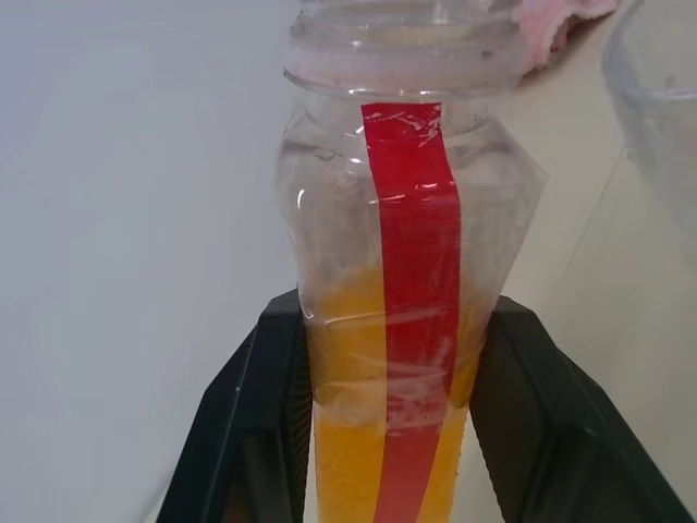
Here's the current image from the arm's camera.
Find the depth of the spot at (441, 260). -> roughly 0.064 metres
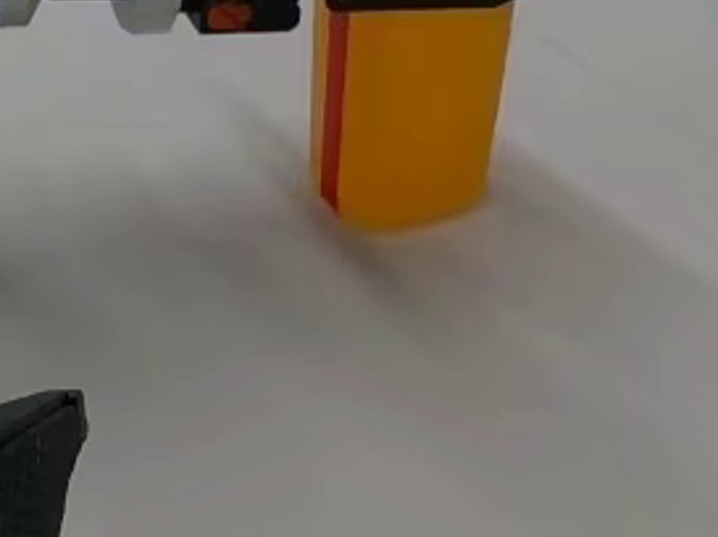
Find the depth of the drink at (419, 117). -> roughly 0.337 metres
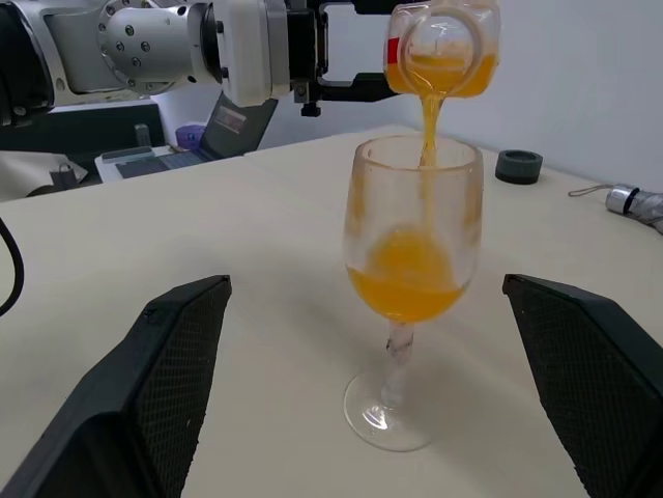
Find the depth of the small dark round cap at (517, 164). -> roughly 0.617 metres
